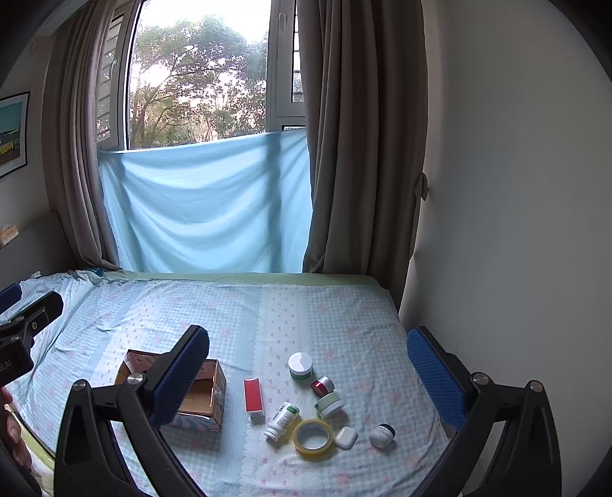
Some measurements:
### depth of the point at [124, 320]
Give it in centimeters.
72.1 centimeters

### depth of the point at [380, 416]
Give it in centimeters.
48.3 centimeters

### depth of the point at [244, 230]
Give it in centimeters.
116.1 centimeters

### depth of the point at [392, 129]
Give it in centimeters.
70.2 centimeters

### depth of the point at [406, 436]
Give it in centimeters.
42.1 centimeters

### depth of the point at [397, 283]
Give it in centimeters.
102.8 centimeters

